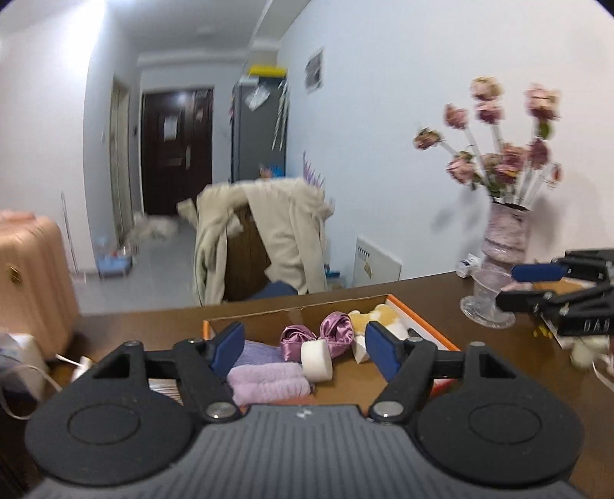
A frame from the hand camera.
Which is closer to the camera if you compare point (188, 179) and point (418, 187)?
Point (418, 187).
In terms of depth, which comes first from the camera: point (188, 355) or point (505, 174)?
Point (188, 355).
How much distance separates the camera from point (75, 212)? A rough figure will do.
192 cm.
Work out how far point (188, 179) is from point (75, 212). A rough figure will do.
238 cm.
am i right that point (61, 273) is further from camera than point (160, 81)
True or false?
False.
Q: distance between point (418, 187) and point (61, 273)? A rough figure will do.
120 cm.
Give the 3D distance separating point (188, 355) and point (505, 174). A rough figure will do.
69 cm.
